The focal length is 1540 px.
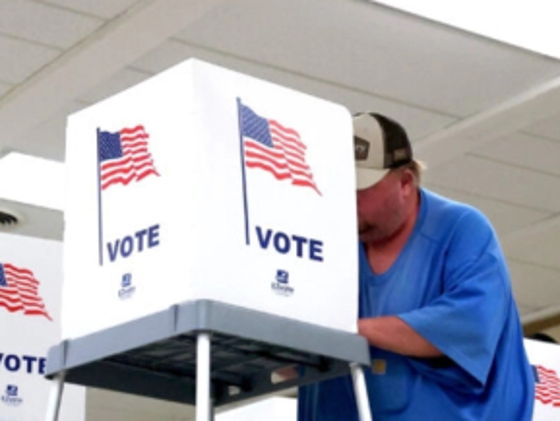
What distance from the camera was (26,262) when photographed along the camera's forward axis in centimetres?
307

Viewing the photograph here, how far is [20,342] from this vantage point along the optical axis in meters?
2.98

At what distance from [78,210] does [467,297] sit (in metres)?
0.56

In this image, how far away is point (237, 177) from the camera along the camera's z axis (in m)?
2.05

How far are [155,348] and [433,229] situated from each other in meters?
0.50

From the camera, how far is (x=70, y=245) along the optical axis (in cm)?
215

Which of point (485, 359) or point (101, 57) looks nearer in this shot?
point (485, 359)

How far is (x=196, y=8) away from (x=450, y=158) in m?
1.52

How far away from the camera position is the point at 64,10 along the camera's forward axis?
464 cm

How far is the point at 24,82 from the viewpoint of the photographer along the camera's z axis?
514 centimetres

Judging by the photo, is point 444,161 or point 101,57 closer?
point 101,57

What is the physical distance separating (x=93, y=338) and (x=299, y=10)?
2.69 metres

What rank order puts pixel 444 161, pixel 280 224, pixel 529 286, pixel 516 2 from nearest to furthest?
pixel 280 224 < pixel 516 2 < pixel 444 161 < pixel 529 286

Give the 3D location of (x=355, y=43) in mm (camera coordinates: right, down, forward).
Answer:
(234, -517, 4833)

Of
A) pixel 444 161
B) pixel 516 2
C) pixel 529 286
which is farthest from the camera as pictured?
pixel 529 286

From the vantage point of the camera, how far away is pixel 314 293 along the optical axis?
6.83ft

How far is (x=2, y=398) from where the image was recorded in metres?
2.93

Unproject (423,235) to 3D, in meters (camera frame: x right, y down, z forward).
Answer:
(0.21, 0.04, 2.31)

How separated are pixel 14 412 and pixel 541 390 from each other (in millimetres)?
1636

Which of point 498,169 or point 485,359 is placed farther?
point 498,169

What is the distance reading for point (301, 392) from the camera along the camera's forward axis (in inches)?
91.0

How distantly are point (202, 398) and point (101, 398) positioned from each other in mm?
7446

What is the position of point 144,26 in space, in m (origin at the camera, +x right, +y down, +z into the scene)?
(-0.41, -0.56, 4.71)
